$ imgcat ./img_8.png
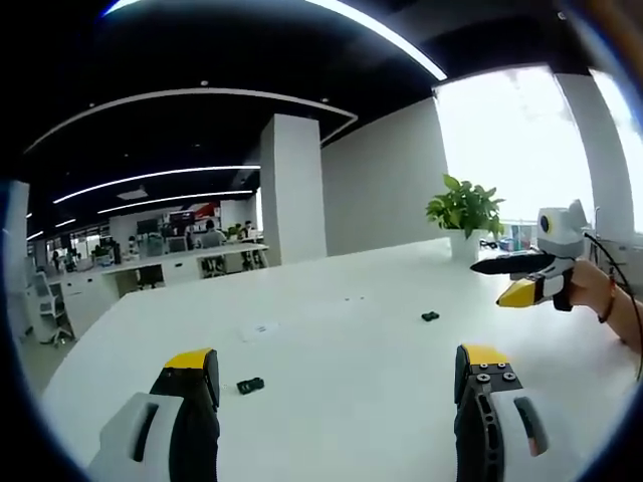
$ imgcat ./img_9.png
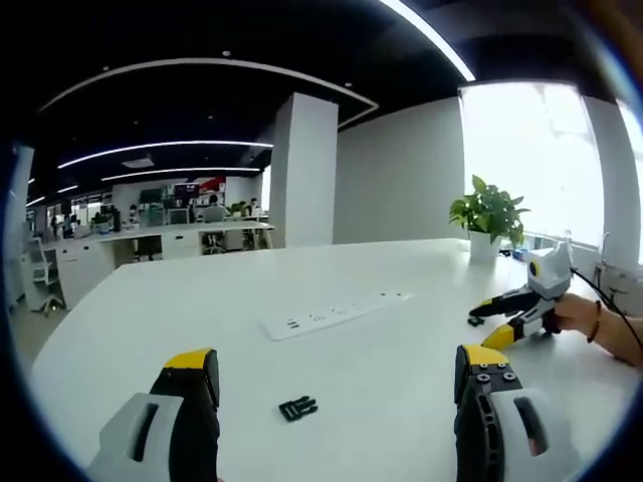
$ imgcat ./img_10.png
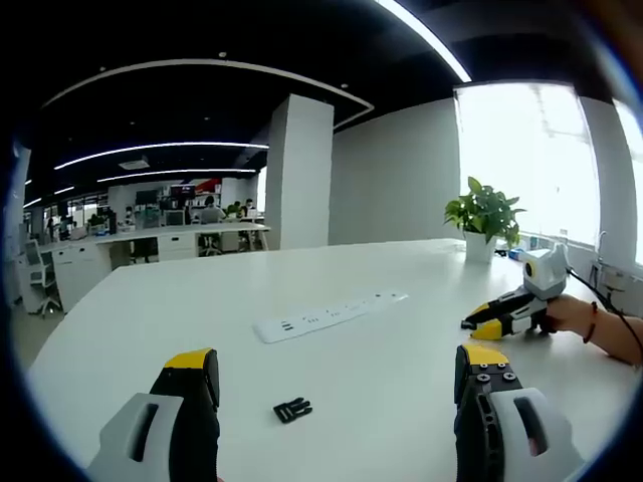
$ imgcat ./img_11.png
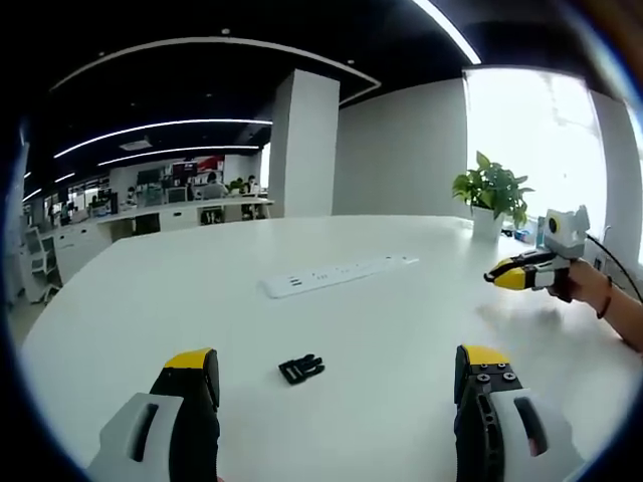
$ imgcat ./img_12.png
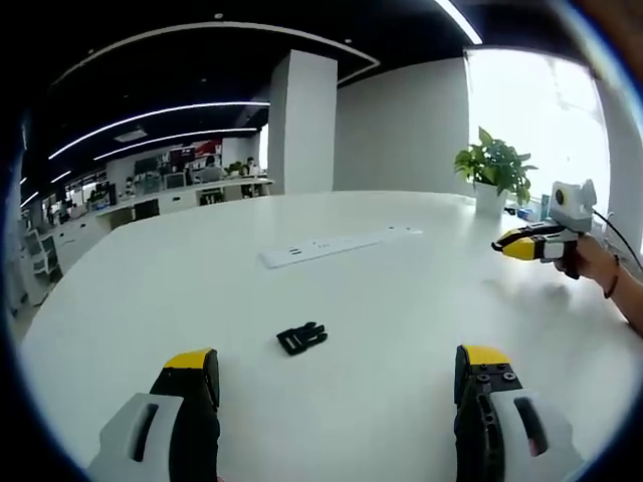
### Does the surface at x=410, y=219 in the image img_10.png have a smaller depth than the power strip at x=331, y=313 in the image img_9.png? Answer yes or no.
No

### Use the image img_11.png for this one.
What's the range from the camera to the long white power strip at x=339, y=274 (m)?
~0.32 m

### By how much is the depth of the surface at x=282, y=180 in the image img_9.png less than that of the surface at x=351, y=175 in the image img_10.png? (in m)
0.78 m

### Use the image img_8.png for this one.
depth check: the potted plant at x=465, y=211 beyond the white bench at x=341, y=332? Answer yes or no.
Yes

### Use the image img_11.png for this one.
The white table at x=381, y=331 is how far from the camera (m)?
~0.19 m

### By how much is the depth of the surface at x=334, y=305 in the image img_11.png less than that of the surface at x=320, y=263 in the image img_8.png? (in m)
0.69 m

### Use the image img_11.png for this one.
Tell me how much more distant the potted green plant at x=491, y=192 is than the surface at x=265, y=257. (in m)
~0.23 m

